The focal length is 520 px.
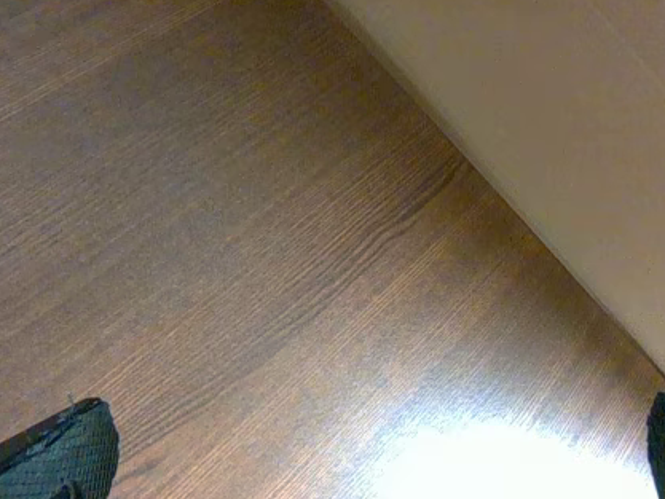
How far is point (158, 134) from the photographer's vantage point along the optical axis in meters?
0.447

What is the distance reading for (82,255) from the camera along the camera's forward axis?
405 millimetres

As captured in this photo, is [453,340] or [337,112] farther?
[337,112]

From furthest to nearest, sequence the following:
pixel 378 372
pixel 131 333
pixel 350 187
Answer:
pixel 350 187, pixel 378 372, pixel 131 333

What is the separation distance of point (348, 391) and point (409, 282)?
110 mm

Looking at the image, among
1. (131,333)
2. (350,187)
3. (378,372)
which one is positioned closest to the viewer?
(131,333)

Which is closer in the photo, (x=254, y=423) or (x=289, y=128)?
(x=254, y=423)

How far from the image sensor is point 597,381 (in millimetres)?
481

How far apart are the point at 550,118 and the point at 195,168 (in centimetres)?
30.7

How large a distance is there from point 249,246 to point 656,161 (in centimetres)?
32.9

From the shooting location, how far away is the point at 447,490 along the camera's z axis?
1.372 feet

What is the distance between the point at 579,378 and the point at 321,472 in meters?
0.259

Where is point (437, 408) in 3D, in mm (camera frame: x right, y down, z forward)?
(89, 135, 435)

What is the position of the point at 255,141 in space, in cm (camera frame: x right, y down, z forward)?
(-6.8, -9.7, 46.7)

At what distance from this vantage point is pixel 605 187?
429mm

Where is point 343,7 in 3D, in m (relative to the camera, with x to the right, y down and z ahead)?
(0.012, -0.254, 0.536)

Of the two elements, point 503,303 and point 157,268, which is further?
point 503,303

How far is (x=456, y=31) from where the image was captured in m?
0.455

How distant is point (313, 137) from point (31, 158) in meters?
0.231

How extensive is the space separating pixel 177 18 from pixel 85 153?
6.26 inches

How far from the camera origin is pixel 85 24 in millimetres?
460

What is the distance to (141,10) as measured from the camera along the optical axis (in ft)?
1.566

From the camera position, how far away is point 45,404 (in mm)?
372
